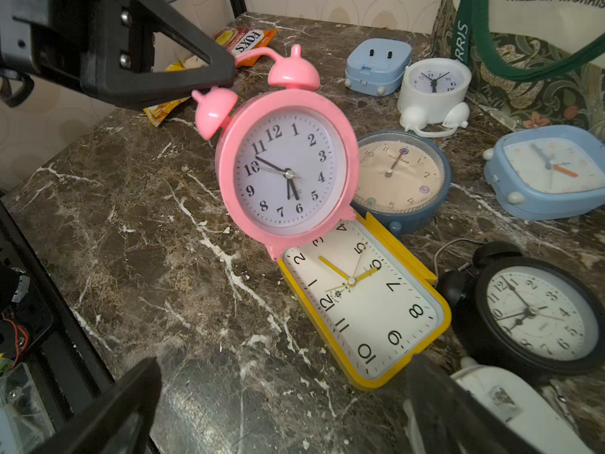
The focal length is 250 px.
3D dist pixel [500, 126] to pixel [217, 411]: 18 in
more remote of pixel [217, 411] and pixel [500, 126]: pixel [500, 126]
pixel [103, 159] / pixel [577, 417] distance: 26 in
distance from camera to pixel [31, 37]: 4 in
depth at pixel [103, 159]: 17 in
